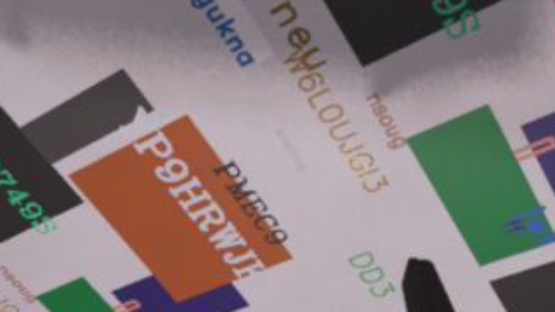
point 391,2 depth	14.3 cm
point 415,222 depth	17.5 cm
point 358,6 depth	14.4 cm
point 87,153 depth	17.7 cm
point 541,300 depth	18.4 cm
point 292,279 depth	19.2 cm
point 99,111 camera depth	16.9 cm
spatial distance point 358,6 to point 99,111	7.4 cm
